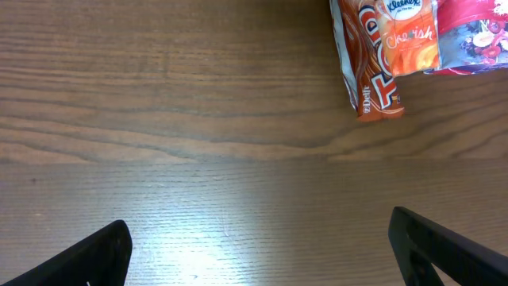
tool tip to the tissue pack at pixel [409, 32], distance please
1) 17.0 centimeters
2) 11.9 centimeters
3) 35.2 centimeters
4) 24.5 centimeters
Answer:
4)
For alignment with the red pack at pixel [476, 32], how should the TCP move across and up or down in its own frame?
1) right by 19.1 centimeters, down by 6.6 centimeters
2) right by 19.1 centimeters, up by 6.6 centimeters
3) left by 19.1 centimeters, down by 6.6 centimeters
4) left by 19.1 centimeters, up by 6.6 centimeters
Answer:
2)
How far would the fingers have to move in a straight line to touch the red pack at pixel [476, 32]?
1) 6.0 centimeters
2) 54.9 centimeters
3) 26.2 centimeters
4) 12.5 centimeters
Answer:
3)
